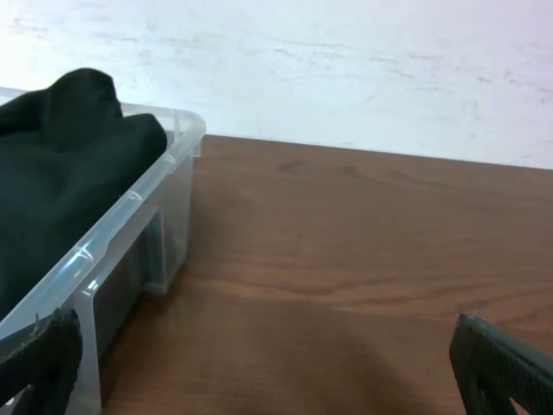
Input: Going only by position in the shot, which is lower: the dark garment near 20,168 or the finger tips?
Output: the finger tips
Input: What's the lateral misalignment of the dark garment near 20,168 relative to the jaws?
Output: left: 0.141 m
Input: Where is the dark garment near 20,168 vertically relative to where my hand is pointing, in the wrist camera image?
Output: up: 0.002 m
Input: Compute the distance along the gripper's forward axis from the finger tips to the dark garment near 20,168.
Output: 0.129 m
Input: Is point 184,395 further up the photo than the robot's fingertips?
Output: no
